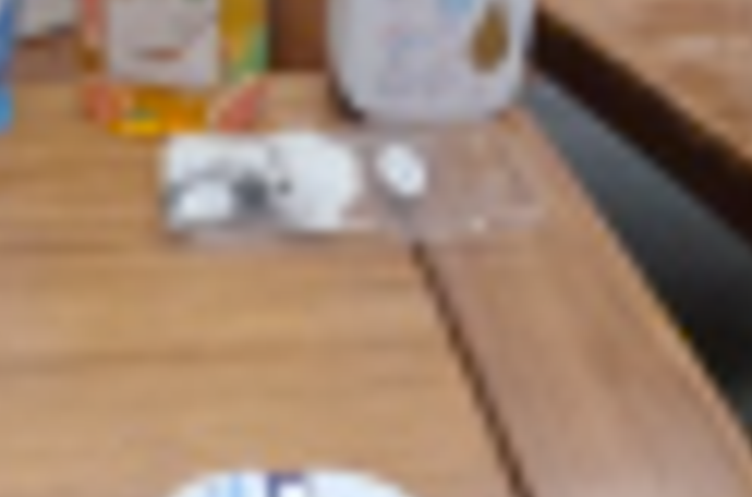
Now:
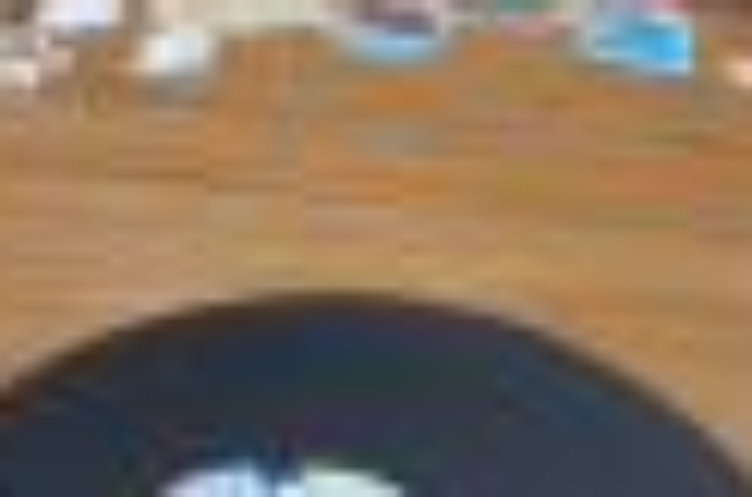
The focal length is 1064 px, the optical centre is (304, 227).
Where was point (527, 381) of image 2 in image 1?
out of view
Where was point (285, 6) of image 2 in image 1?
out of view
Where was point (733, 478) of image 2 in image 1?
out of view
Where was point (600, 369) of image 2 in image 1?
out of view
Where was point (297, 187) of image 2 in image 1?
out of view
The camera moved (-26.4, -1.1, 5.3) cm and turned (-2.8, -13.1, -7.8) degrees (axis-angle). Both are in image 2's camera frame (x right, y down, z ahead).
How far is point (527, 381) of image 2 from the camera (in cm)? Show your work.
Match in image 1: out of view, so can't triangulate
Depth by eye ≈ 26.5 cm
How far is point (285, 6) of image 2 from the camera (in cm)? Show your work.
Match in image 1: out of view, so can't triangulate
Depth by eye ≈ 43.3 cm
